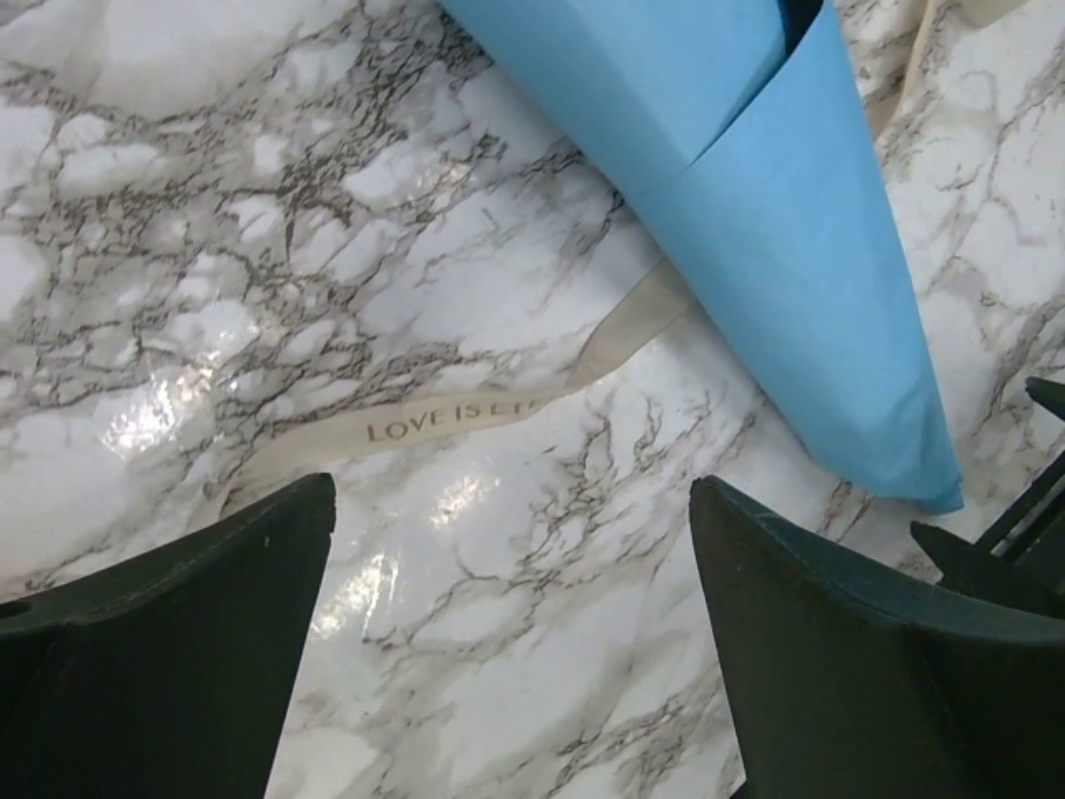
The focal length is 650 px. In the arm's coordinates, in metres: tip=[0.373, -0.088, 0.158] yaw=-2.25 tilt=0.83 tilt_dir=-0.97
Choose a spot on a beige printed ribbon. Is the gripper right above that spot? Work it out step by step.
Beige printed ribbon: pixel (356, 433)
Spot straight below the gripper: (425, 424)
Gap right in the picture ≈ -0.029 m
Gap up in the picture ≈ -0.003 m
Picture right, in the arm's axes = (cos(yaw), sin(yaw)) = (cos(-2.25), sin(-2.25)) = (-0.628, -0.778)
Picture up, in the arm's axes = (-sin(yaw), cos(yaw)) = (0.778, -0.628)
Move = gap right * picture right + gap up * picture up = -0.029 * (-0.628, -0.778) + (-0.003) * (0.778, -0.628) = (0.016, 0.024) m
Goal = tip + move = (0.373, -0.088) + (0.016, 0.024) = (0.389, -0.064) m
Length of the move = sqrt(0.016^2 + 0.024^2) = 0.029 m
Lined up (within 0.02 m)? 0.029 >= 0.02, so no
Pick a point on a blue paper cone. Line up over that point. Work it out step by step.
Blue paper cone: pixel (729, 133)
Spot straight below the gripper: (425, 424)
Gap right in the picture ≈ 0.095 m
Gap up in the picture ≈ 0.106 m
Picture right, in the arm's axes = (cos(yaw), sin(yaw)) = (cos(-2.25), sin(-2.25)) = (-0.628, -0.778)
Picture up, in the arm's axes = (-sin(yaw), cos(yaw)) = (0.778, -0.628)
Move = gap right * picture right + gap up * picture up = 0.095 * (-0.628, -0.778) + 0.106 * (0.778, -0.628) = (0.023, -0.140) m
Goal = tip + move = (0.373, -0.088) + (0.023, -0.140) = (0.396, -0.228) m
Length of the move = sqrt(0.023^2 + (-0.140)^2) = 0.142 m
Lined up before moving (within 0.02 m)? 0.142 >= 0.02, so no
